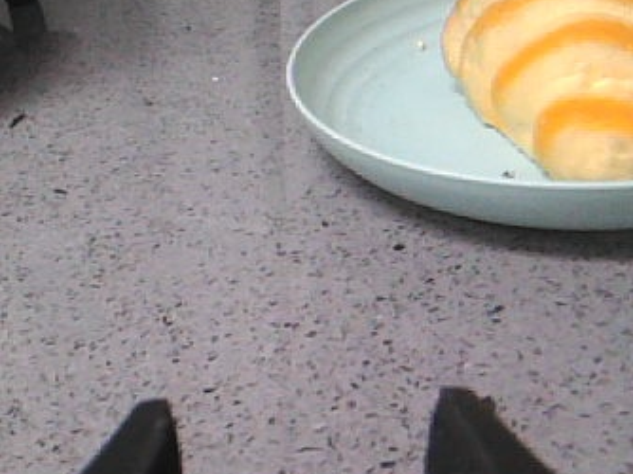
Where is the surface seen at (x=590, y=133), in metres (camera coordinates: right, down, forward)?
(0.075, -0.028, 0.256)

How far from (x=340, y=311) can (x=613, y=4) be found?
0.129 m

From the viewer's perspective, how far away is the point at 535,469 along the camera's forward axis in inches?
3.66

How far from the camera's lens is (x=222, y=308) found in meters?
0.252

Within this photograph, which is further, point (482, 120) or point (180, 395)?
point (482, 120)

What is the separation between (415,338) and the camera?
232 mm

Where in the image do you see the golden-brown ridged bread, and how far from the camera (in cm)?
[577,55], 27.2 cm

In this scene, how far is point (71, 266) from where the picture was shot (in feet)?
0.919

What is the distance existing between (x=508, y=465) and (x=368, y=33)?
0.292 m

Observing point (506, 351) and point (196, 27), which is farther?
point (196, 27)

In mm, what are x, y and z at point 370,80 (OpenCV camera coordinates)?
(21, -59, 351)

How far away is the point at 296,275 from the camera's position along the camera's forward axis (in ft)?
0.856

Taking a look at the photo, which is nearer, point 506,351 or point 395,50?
point 506,351

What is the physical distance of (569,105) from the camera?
26.6cm

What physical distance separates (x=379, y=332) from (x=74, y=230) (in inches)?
4.56

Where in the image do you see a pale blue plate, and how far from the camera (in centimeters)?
(359, 88), 34.6 centimeters

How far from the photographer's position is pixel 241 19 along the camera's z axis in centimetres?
45.0

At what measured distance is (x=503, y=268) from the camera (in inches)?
9.89

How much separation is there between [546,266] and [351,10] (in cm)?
15.8
